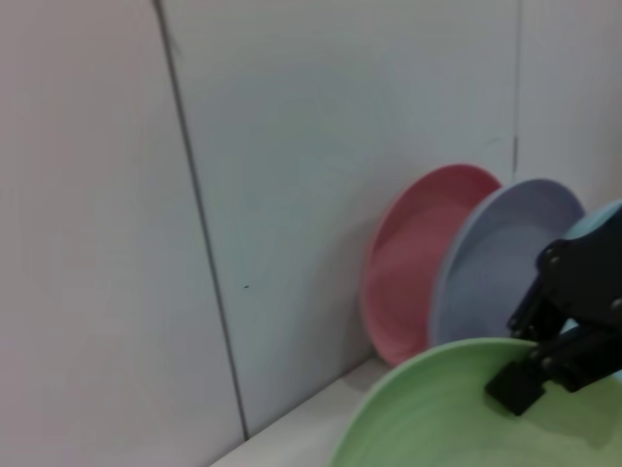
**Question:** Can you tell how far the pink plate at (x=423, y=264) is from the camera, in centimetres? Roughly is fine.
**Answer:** 55 centimetres.

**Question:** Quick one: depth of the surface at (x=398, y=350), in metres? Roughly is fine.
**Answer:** 0.52 metres.

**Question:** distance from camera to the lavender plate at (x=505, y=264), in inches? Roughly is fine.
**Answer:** 21 inches.

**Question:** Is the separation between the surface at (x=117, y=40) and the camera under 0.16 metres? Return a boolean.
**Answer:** False

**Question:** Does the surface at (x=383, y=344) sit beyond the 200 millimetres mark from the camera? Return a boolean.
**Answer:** True

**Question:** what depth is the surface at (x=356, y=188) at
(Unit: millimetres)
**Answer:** 536 millimetres.

